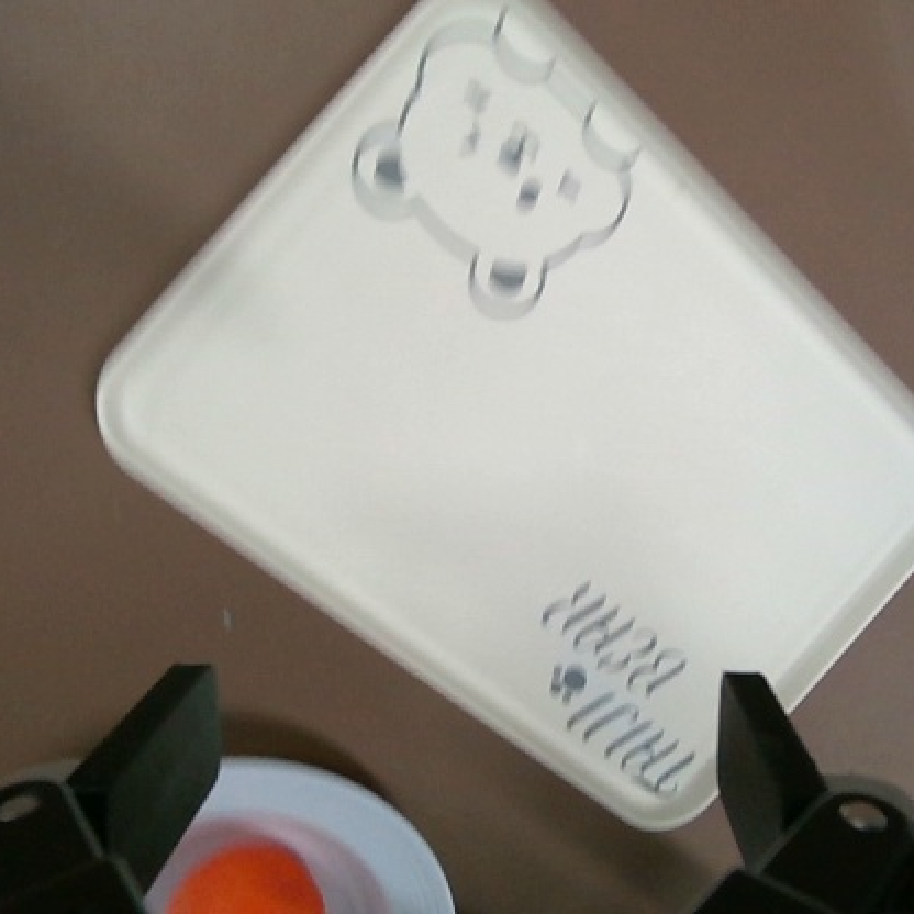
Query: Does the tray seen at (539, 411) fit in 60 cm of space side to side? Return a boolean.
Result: true
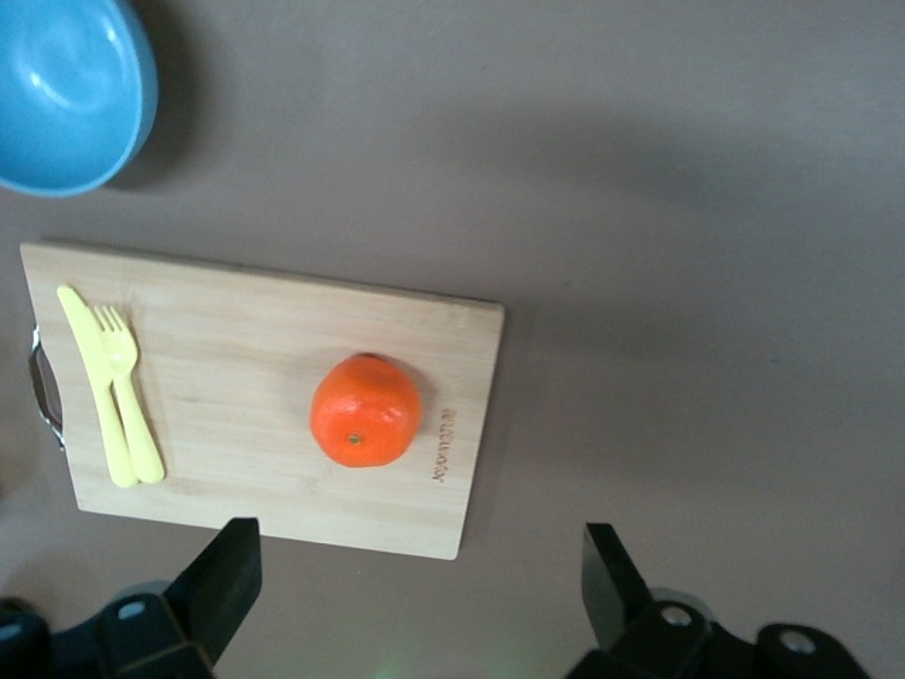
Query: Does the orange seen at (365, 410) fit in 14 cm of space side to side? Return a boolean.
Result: true
